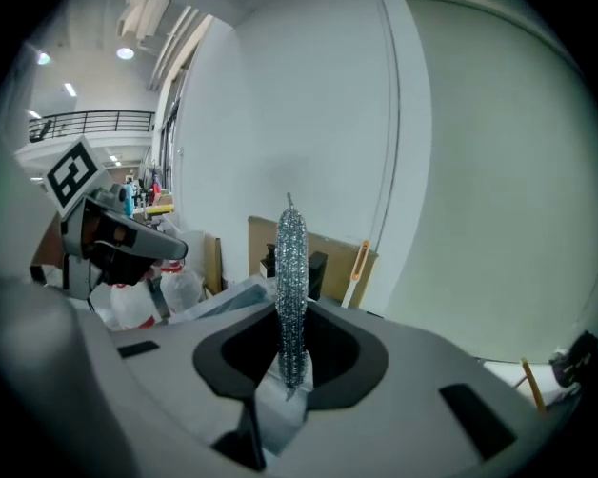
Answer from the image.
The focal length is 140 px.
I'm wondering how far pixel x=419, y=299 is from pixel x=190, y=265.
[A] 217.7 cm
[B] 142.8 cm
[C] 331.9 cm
B
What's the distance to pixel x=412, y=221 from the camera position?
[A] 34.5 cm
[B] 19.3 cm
A
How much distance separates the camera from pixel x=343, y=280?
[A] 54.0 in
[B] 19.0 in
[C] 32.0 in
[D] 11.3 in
B
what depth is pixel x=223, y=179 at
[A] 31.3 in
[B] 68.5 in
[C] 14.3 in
A
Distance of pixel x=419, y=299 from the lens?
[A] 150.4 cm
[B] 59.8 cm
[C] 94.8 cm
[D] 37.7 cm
D
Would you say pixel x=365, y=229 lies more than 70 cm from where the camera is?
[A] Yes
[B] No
B
